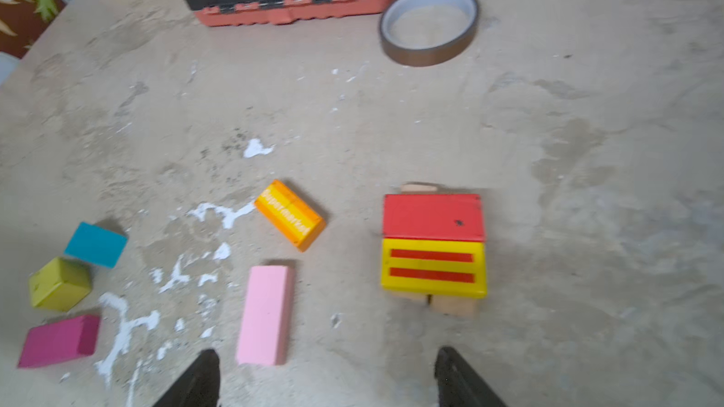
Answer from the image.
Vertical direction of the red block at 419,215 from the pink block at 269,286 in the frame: up
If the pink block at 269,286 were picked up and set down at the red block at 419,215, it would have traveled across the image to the right.
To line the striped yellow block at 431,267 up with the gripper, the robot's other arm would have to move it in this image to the left.
